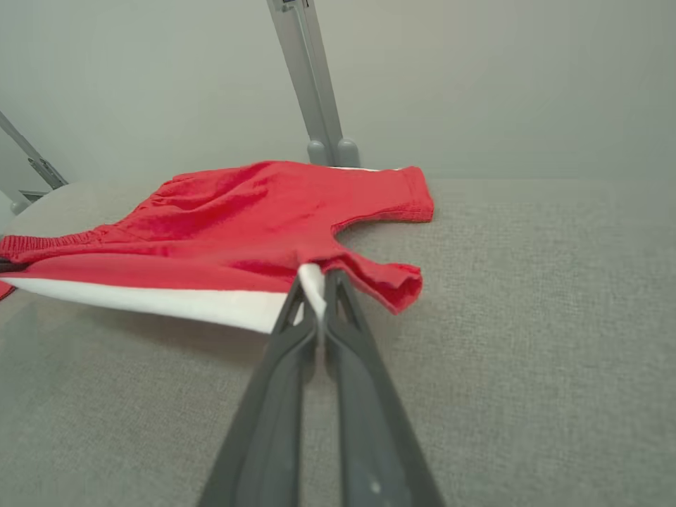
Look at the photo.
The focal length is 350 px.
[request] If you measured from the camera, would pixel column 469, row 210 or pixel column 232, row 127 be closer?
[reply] pixel column 469, row 210
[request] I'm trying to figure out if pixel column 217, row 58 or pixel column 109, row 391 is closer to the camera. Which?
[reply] pixel column 109, row 391
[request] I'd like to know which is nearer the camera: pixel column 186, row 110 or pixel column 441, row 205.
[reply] pixel column 441, row 205
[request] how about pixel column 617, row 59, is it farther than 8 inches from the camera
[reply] yes
